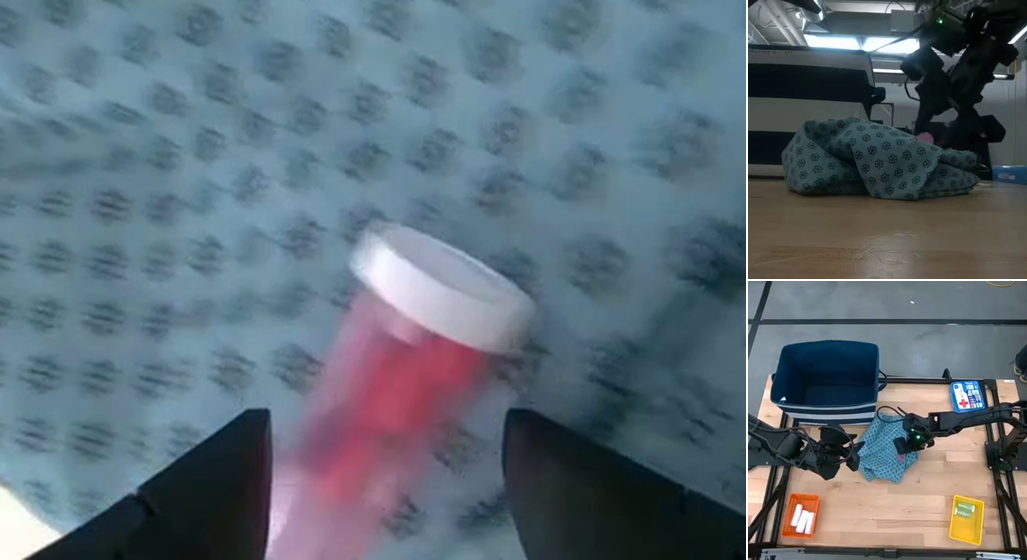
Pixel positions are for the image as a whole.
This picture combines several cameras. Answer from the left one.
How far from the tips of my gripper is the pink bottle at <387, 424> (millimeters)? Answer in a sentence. Measured from the fingertips, the pink bottle at <387, 424> is 4 millimeters away.
